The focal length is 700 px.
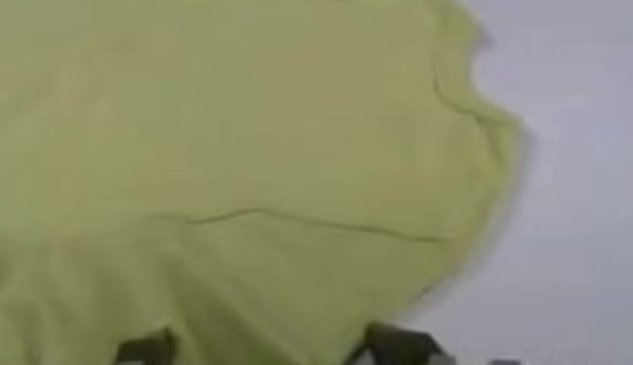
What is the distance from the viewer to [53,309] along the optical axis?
252 mm

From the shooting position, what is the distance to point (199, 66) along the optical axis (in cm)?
44.5

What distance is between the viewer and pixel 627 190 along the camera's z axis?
33.8 cm

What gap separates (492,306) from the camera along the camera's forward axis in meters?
0.270

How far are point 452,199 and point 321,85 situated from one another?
131 mm

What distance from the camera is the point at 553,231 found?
0.311 m

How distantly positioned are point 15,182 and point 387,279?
0.187 m

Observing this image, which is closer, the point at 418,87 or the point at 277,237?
the point at 277,237

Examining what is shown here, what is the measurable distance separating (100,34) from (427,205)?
290 mm

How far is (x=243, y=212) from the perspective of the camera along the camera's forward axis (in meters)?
0.312

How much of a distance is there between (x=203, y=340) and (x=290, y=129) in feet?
0.529

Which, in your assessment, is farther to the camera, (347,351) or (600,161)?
(600,161)

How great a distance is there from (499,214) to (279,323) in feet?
0.410

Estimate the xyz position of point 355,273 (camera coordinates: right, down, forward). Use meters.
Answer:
(0.015, 0.036, 0.279)

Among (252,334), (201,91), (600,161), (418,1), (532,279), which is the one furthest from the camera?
(418,1)

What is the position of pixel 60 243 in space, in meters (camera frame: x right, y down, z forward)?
(-0.107, 0.025, 0.284)

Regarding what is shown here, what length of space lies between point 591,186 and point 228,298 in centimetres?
18.8

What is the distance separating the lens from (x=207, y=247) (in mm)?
284

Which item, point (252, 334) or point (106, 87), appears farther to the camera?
point (106, 87)

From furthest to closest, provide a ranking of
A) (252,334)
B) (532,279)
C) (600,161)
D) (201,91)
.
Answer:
1. (201,91)
2. (600,161)
3. (532,279)
4. (252,334)

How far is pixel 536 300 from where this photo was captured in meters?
0.274

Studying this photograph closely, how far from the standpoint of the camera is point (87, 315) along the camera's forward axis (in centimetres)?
25.1

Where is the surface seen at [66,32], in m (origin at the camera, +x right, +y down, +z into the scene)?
(-0.181, -0.108, 0.494)
